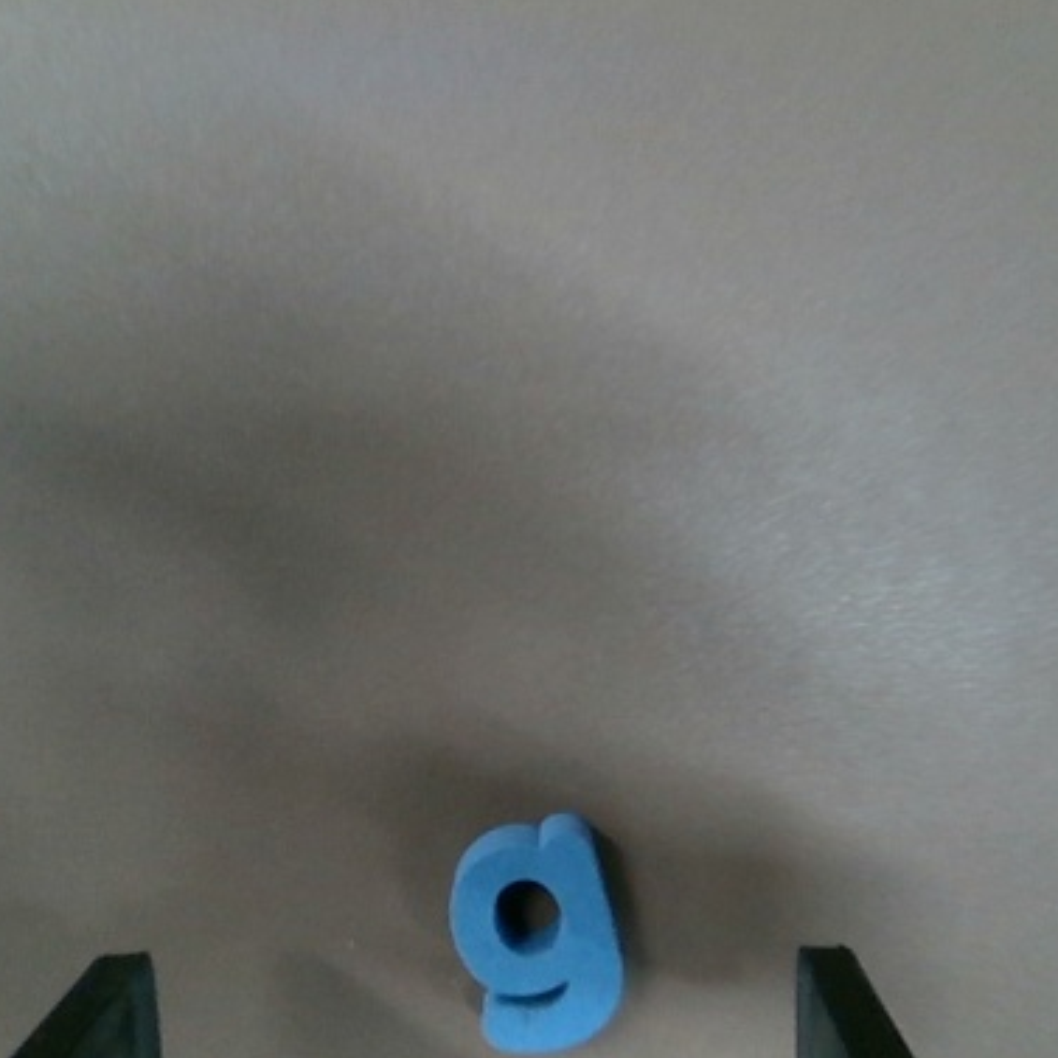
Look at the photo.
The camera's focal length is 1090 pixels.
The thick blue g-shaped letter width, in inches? Edge to edge, the thick blue g-shaped letter spans 0.9 inches.
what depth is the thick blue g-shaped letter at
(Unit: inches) The thick blue g-shaped letter sits 6.4 inches from the camera.
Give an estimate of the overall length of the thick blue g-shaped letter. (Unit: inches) At full length, the thick blue g-shaped letter measures close to 1.4 inches.
